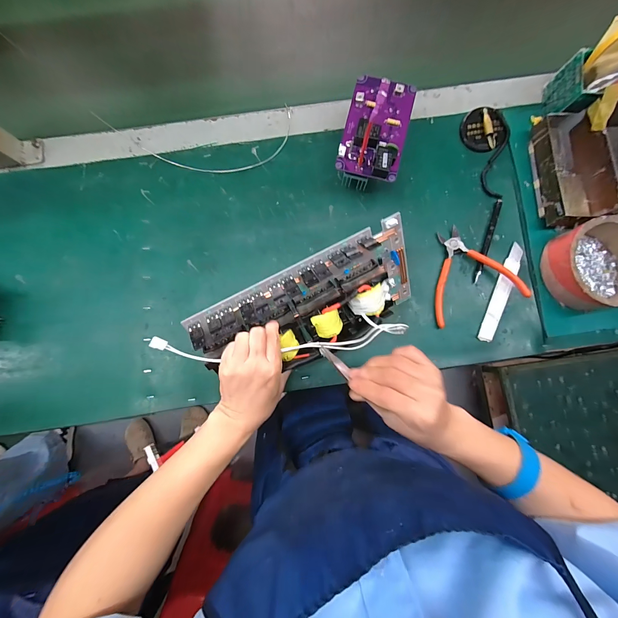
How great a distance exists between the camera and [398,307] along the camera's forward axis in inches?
16.97

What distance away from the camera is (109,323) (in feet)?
1.406

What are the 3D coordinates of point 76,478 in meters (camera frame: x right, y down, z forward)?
(-0.829, 0.603, 1.018)

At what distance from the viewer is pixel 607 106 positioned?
0.382 m

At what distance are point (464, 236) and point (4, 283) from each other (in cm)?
70.2

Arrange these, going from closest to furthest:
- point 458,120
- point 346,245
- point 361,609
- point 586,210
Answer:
point 361,609
point 346,245
point 586,210
point 458,120

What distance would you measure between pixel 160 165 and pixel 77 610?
1.668ft

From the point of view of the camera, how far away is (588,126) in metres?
0.406

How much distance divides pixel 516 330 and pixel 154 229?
56.9 centimetres

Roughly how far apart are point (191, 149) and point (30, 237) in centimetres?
27.9

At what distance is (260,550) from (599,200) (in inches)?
22.67

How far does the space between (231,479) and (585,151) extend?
122.8 centimetres

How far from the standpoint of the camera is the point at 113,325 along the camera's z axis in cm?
42.8

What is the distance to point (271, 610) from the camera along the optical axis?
158 mm

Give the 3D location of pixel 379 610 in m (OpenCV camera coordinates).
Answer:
(0.039, 0.167, 0.159)

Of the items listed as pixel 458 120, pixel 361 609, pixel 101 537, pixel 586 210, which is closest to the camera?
pixel 361 609

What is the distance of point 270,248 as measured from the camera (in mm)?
443

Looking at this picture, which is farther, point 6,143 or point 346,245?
point 6,143

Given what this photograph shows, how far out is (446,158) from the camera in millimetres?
457

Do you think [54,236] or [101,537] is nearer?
[101,537]

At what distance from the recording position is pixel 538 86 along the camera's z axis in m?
0.460

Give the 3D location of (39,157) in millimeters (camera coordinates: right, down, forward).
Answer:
(-426, -239, 452)
